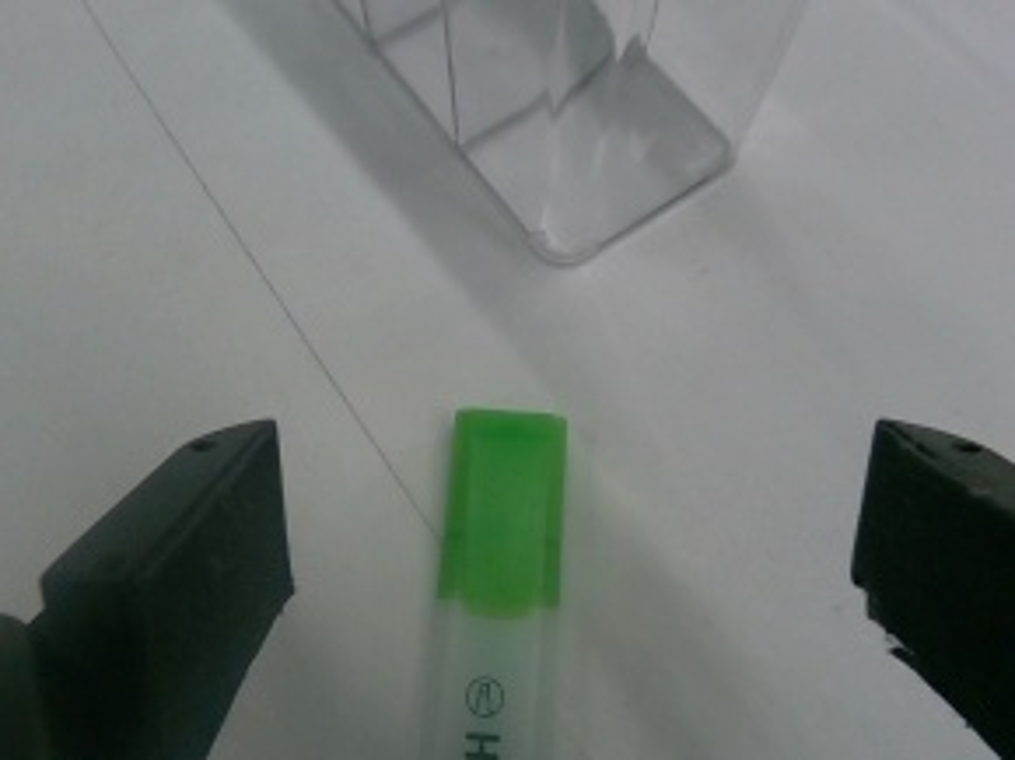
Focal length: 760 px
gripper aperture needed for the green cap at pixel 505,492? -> Best guess: 2.2 cm.
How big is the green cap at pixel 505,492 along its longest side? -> Best guess, 4.0 cm.
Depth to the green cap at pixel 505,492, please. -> Its depth is about 15.1 cm.
